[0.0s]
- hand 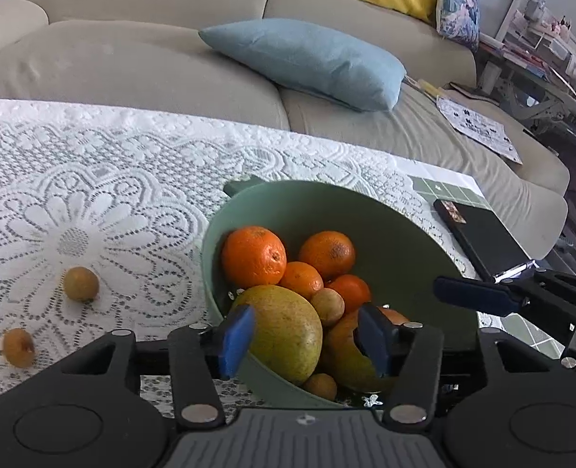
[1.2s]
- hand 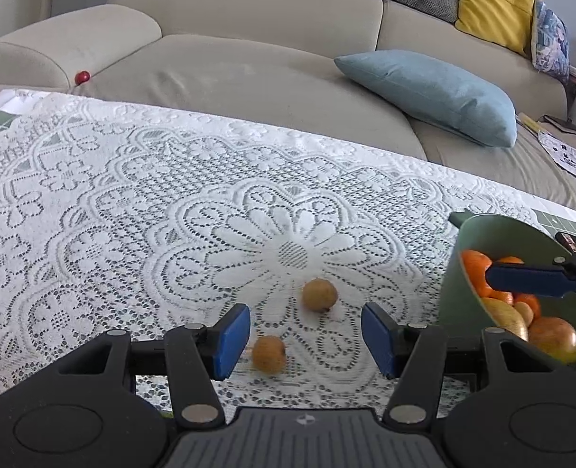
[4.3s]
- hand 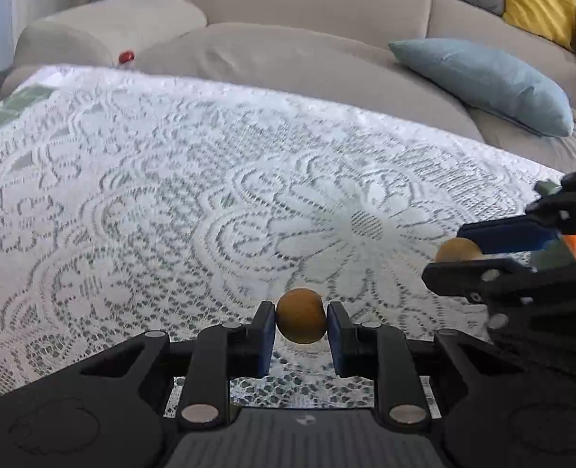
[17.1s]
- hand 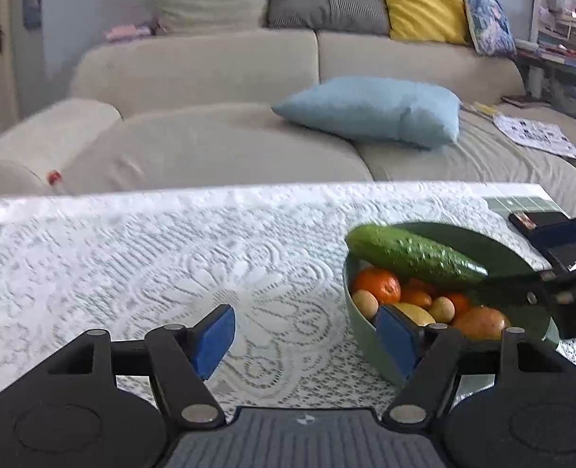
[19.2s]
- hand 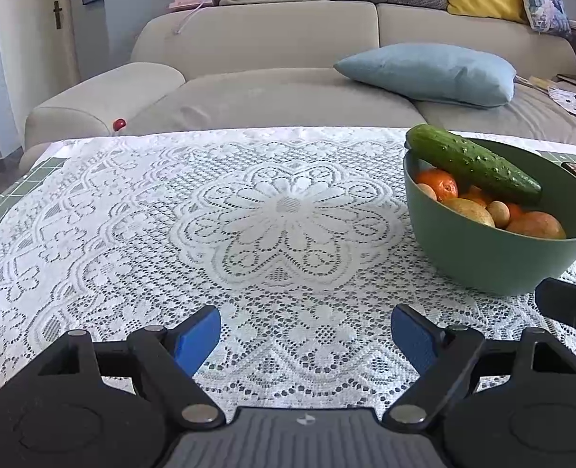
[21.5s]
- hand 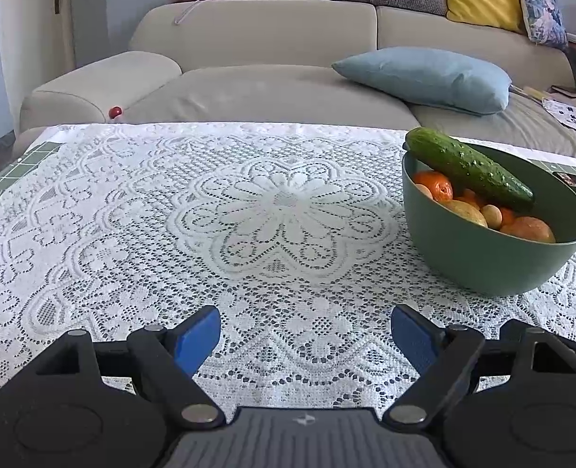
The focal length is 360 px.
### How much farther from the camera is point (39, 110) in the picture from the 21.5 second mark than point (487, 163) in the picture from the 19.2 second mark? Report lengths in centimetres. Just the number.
42.6

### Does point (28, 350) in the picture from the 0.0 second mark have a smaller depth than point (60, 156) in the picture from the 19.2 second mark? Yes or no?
Yes.

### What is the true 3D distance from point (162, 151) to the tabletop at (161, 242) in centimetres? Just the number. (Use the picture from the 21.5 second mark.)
24.0

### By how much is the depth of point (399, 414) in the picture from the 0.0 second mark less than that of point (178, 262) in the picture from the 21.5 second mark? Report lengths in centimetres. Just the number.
25.3

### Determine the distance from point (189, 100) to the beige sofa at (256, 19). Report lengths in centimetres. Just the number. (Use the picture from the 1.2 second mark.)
67.9

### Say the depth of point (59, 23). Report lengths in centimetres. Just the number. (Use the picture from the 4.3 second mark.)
54.5

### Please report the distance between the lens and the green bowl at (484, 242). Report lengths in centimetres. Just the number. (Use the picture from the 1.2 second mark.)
30.6

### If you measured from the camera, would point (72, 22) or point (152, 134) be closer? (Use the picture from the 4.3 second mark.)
point (152, 134)

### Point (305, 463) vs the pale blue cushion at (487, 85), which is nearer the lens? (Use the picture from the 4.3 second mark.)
point (305, 463)

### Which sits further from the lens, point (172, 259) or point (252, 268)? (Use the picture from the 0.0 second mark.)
point (172, 259)

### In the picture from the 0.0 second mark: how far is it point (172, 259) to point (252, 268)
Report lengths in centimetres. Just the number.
9.5

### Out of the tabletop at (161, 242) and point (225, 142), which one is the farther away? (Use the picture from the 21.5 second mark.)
point (225, 142)

